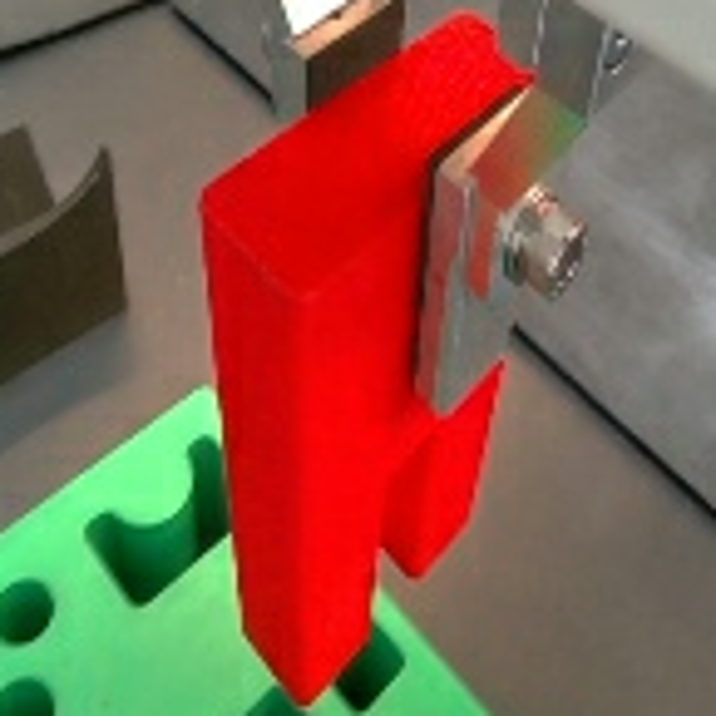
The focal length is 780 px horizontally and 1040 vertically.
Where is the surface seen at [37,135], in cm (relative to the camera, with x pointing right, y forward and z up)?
(-21.5, 52.6, 11.1)

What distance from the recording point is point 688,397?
1.328ft

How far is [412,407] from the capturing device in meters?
0.151

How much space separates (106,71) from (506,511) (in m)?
0.387

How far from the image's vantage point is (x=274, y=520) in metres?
0.145

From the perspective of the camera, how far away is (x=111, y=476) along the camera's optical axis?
30.9cm

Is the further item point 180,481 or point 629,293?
point 629,293

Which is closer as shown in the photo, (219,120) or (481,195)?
(481,195)

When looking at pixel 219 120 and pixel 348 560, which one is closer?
pixel 348 560

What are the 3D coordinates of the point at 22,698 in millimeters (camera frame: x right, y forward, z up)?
(-118, 260, -89)

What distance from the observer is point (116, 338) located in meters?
0.426

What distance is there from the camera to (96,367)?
0.412m

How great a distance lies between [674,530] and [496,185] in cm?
31.6

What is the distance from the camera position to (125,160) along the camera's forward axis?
518mm

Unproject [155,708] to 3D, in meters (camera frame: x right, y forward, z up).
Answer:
(-0.069, 0.256, -0.090)

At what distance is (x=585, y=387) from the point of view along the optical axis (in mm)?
430

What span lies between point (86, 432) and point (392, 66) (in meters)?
0.292

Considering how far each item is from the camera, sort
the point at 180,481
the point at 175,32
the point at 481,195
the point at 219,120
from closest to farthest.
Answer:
the point at 481,195 < the point at 180,481 < the point at 219,120 < the point at 175,32

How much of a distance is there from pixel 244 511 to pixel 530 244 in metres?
0.072

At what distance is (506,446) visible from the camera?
408 mm

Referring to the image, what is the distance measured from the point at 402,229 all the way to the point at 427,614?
0.244 m

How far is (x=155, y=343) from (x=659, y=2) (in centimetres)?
37.7

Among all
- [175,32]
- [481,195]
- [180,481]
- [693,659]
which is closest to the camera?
[481,195]
